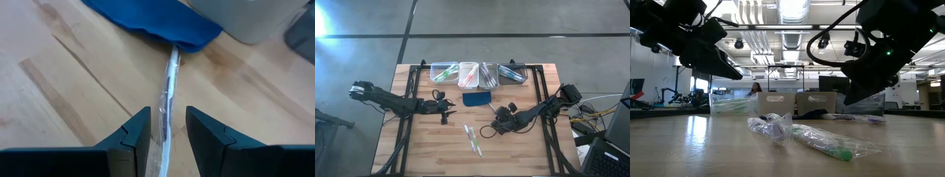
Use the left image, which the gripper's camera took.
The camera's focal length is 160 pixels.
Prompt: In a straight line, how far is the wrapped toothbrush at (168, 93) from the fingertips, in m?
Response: 0.043 m.

